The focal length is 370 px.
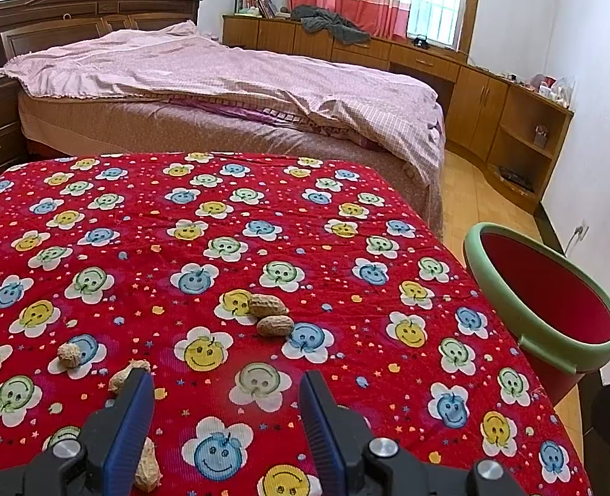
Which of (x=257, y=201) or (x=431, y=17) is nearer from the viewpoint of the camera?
(x=257, y=201)

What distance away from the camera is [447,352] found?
274 millimetres

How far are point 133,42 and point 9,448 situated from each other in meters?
2.439

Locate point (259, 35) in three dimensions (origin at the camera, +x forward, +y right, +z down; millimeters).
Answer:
(3214, -350, -2086)

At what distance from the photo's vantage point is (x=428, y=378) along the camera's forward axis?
25.0 centimetres

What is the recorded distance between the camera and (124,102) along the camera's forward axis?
3.853ft

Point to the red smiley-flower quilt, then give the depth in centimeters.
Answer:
[356, 244], 37.7 centimeters

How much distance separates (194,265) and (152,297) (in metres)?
0.053

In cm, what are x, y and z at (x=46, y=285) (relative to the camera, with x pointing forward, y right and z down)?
(24.6, -20.7, 2.7)

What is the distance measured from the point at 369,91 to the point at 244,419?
158.1 cm

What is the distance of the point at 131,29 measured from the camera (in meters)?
2.095

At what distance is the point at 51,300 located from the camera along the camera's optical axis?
0.236m

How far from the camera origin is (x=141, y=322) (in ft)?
0.785

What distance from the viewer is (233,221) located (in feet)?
1.220

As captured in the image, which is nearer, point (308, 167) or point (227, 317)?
point (227, 317)

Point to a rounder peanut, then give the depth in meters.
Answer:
(68, 354), 0.192 meters

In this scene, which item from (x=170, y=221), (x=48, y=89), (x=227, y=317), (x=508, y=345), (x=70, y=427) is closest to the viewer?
(x=70, y=427)

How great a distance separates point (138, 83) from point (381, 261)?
4.135 feet

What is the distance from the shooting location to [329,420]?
0.286ft

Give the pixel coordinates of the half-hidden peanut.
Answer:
[123, 375]
